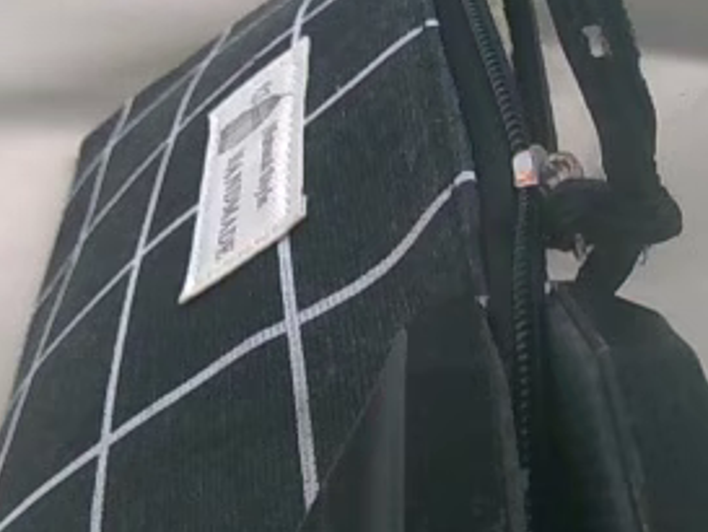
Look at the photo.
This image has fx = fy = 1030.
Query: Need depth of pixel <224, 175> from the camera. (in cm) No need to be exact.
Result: 20 cm.
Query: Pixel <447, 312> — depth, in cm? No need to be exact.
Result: 9 cm.
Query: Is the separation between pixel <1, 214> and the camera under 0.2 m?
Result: No.
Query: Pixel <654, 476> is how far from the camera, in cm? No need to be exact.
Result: 6 cm.
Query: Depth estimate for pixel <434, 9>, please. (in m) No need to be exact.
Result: 0.16 m.
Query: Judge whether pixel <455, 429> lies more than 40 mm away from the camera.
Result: Yes.
